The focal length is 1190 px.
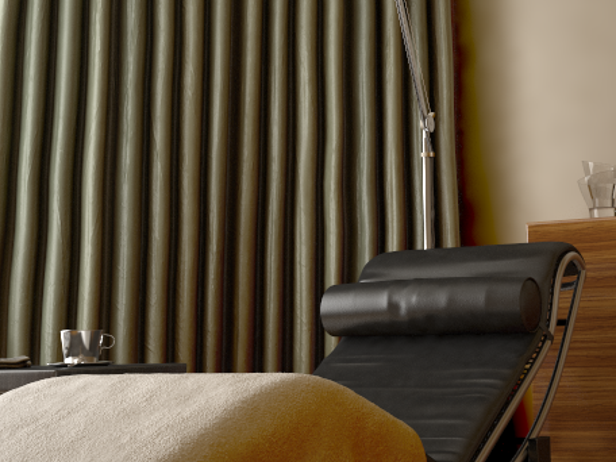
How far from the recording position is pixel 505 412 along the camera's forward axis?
2.65m

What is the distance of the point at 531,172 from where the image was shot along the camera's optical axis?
4.08 m

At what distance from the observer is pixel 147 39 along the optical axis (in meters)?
3.94

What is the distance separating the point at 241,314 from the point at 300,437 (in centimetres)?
195

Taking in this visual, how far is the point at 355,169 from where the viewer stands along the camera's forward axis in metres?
4.00

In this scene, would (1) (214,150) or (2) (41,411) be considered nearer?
(2) (41,411)

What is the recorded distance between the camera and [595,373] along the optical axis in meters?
3.45

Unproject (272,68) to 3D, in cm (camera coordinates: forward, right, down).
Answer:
(398, -12, -54)

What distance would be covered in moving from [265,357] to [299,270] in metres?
0.29

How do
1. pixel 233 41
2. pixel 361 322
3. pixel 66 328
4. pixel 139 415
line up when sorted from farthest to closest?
pixel 233 41, pixel 66 328, pixel 361 322, pixel 139 415

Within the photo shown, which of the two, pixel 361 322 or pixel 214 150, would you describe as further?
pixel 214 150

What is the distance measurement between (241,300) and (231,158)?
0.46m

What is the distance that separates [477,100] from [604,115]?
0.49 metres

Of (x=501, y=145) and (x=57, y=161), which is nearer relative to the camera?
(x=57, y=161)

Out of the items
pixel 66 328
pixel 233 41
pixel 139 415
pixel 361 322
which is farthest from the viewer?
pixel 233 41

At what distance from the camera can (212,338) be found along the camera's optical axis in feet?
12.6

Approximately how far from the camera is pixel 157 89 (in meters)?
3.85

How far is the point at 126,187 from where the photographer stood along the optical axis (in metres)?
3.80

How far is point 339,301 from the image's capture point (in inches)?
120

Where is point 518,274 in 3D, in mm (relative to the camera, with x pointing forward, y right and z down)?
(2953, 517, 110)

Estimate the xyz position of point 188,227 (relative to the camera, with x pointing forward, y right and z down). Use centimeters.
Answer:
(384, -37, -2)

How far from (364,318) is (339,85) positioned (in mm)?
1188

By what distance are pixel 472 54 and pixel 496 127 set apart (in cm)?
29
